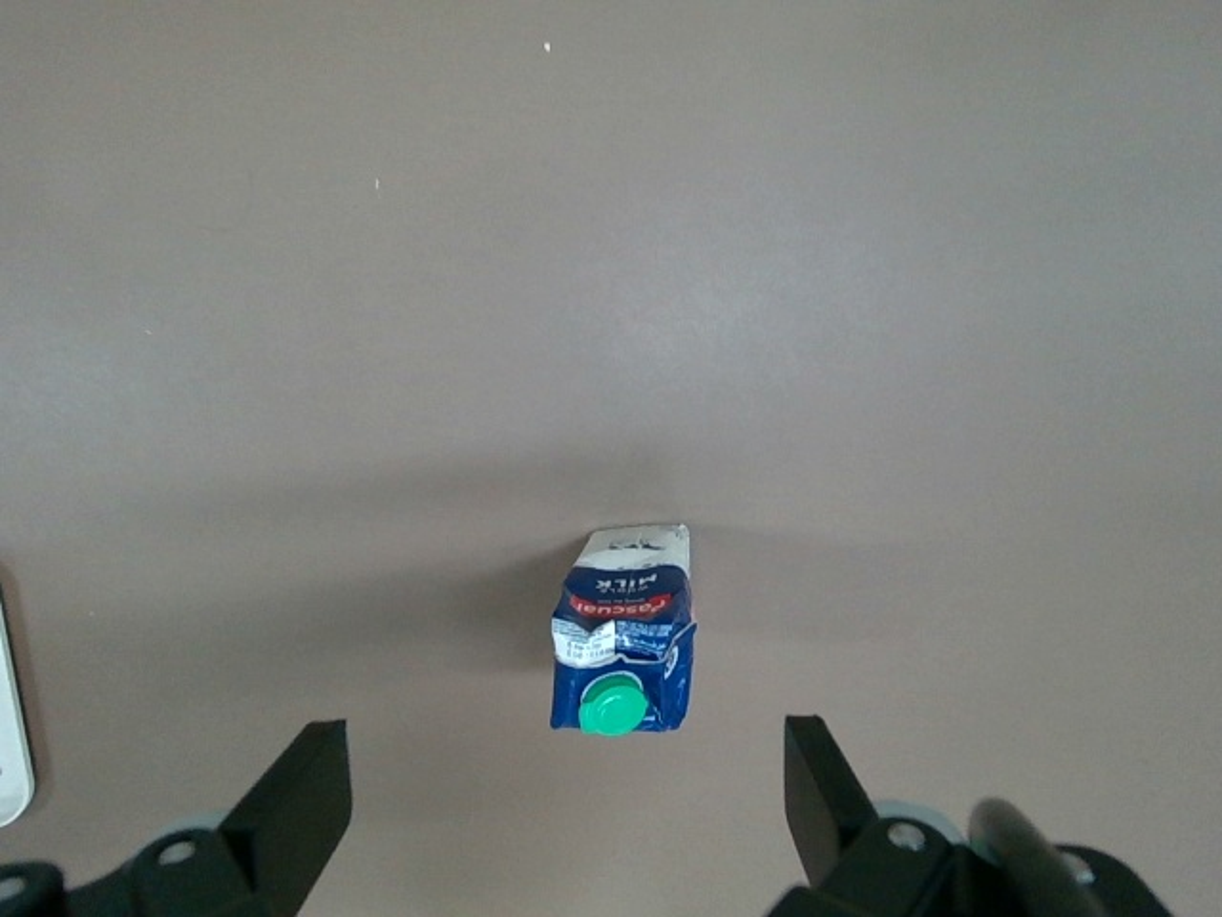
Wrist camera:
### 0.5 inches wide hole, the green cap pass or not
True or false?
False

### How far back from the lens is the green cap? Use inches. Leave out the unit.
14.5

